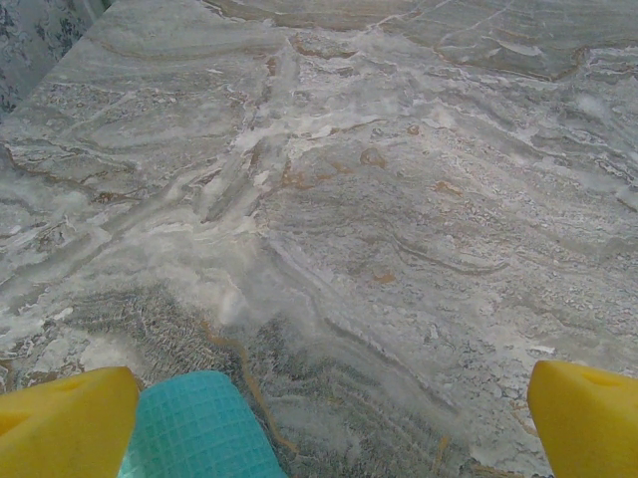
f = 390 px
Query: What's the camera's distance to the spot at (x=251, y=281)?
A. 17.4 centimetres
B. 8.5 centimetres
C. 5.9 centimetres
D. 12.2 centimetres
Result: A
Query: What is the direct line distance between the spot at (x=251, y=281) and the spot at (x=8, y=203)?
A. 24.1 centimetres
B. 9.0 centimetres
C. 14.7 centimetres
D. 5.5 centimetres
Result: C
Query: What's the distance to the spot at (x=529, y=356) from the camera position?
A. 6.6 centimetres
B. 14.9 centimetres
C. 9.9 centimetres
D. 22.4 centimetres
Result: B
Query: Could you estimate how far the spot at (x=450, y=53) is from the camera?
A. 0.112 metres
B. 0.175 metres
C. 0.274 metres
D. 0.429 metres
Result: C
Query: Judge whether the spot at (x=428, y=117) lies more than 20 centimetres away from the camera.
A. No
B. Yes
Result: B
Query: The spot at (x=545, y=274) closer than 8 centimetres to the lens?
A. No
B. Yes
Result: A
